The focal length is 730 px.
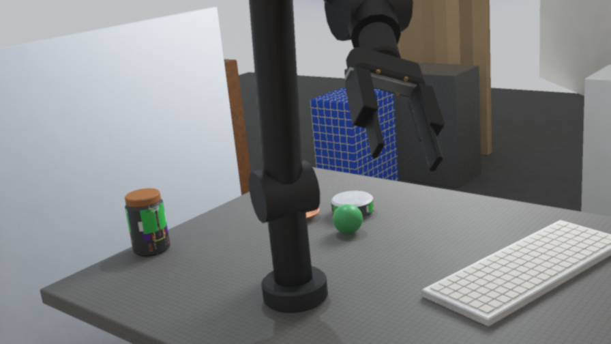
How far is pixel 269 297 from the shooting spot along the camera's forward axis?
1125 millimetres

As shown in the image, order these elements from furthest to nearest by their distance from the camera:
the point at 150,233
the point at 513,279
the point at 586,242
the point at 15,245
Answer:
1. the point at 15,245
2. the point at 150,233
3. the point at 586,242
4. the point at 513,279

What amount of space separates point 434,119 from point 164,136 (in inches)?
44.25

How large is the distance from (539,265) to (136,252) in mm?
722

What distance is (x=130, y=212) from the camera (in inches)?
52.84

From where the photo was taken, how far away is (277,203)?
1.063m

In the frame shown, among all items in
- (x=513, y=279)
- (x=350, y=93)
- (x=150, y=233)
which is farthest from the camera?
(x=150, y=233)

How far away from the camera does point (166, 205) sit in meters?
1.811

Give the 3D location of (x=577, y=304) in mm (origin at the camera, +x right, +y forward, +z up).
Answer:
(397, 1064, -193)

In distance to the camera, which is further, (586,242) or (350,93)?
(586,242)

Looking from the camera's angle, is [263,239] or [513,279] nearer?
[513,279]

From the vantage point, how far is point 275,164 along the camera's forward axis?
3.464 feet

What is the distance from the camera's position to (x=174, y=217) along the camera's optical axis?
1.835m

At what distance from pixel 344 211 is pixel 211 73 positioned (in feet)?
2.243

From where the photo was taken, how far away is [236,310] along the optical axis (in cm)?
114.3

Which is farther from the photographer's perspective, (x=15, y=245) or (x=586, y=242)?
(x=15, y=245)

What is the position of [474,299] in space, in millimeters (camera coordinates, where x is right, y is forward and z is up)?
(250, 1074, -188)

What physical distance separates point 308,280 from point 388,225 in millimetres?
319

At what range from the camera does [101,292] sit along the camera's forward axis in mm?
1247

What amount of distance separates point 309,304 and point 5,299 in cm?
74.4

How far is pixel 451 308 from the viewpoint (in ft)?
3.535

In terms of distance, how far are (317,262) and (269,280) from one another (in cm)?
14.8

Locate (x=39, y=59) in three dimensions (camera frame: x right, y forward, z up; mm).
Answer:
(-547, 1497, 232)
